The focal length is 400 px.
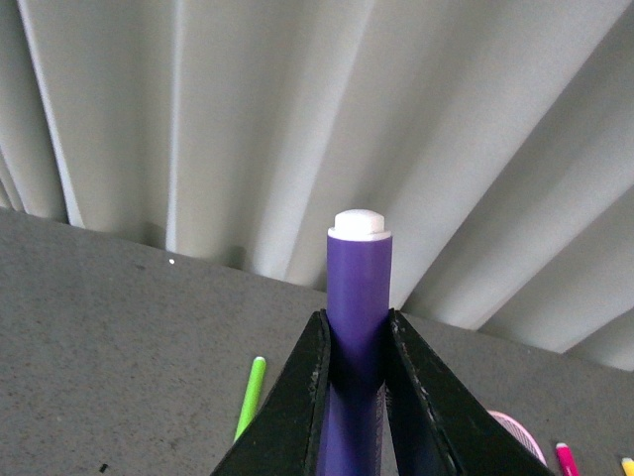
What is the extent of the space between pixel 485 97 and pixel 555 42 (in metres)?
0.067

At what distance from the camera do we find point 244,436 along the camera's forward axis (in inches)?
2.38

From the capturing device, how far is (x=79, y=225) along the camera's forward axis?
0.553 meters

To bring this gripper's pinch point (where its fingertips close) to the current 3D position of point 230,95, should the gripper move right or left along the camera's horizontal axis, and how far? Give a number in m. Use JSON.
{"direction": "left", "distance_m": 0.097}

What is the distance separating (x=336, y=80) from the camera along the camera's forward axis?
0.368 m

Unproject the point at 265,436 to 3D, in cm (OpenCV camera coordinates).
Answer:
(-0.8, 2.9, 6.0)

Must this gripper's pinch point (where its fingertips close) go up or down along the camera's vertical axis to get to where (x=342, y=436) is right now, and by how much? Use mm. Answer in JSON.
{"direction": "down", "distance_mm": 25}

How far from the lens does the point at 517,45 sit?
0.334 metres

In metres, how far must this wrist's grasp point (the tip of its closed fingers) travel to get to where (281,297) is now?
0.478

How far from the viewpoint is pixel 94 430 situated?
1.275ft

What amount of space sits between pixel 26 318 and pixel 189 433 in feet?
0.760

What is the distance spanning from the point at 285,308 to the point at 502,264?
0.301 m

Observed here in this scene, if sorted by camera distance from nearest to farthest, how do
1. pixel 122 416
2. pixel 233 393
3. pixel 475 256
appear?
1. pixel 122 416
2. pixel 233 393
3. pixel 475 256

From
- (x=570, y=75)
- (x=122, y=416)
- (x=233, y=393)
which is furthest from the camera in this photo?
(x=233, y=393)

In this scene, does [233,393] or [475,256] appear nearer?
[233,393]

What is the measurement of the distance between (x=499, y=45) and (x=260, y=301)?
41.0 cm

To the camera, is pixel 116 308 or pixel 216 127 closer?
pixel 216 127

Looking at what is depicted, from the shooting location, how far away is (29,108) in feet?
1.418

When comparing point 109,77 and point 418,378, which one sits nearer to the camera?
point 418,378

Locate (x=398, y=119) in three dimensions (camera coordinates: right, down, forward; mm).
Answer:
(85, -128, 406)

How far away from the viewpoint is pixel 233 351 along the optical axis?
0.492m

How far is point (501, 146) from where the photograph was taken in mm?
387

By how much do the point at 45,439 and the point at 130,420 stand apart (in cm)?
7.3

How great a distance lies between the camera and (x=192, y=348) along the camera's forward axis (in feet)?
1.571

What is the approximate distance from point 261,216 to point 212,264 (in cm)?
10.8

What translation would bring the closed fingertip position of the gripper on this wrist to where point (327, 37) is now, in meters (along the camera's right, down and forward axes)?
(0.001, -0.208, 0.252)

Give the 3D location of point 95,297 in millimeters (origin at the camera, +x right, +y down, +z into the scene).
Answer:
(-275, 66, 489)
